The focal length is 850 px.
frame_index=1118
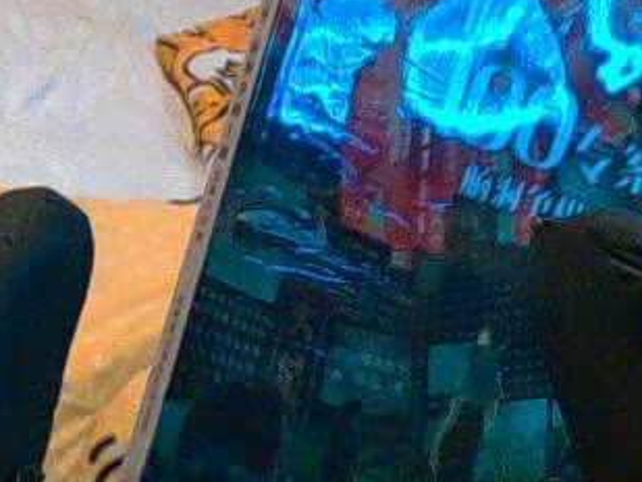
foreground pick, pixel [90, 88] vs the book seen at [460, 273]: the book seen at [460, 273]
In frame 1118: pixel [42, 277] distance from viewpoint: 3.4 in
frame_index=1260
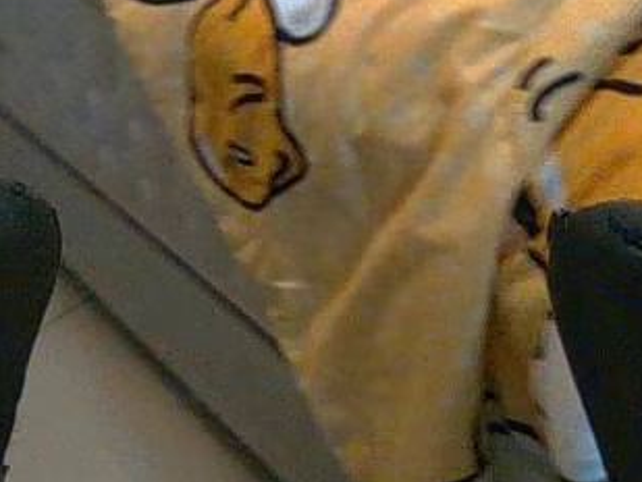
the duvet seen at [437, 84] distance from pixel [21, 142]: 28.4 in
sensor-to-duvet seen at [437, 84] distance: 17.4 in
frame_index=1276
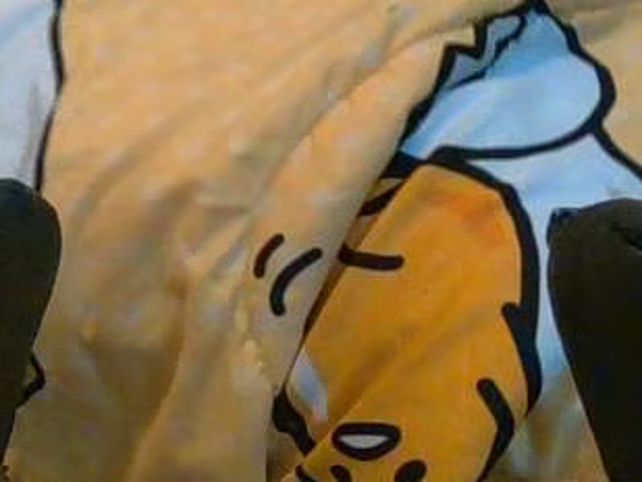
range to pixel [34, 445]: 17.8 in
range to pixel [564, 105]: 14.5 in
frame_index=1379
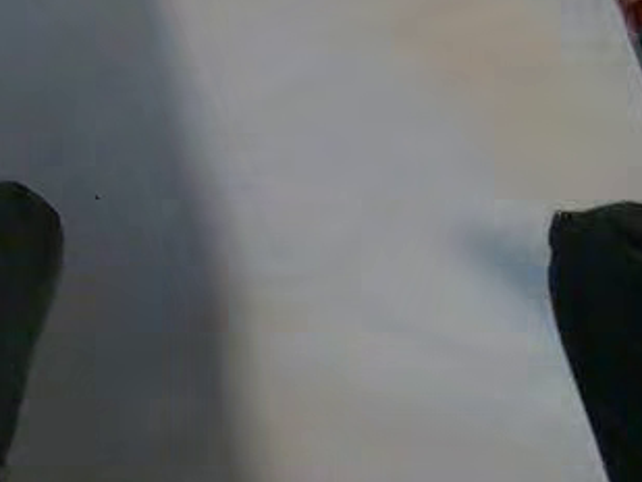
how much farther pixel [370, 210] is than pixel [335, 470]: 4.3 in
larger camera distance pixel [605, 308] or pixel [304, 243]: pixel [304, 243]
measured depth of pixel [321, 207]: 17.4 in
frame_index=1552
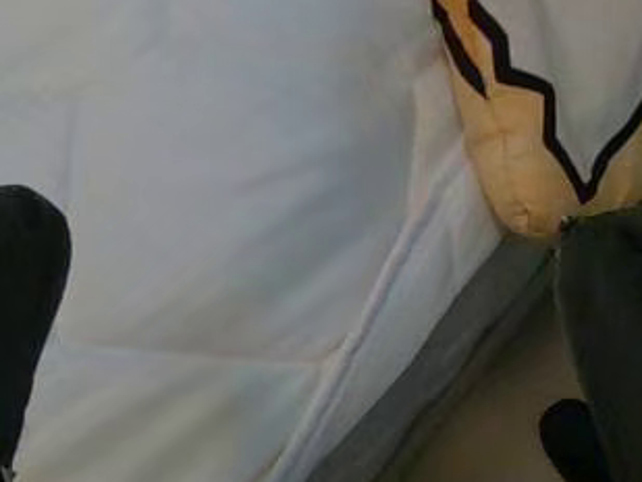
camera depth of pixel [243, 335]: 11.4 in
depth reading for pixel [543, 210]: 12.1 in
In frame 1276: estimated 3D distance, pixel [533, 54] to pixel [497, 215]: 3.9 in
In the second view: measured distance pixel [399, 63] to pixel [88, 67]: 15.5 in
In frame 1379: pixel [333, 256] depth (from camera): 16.3 in
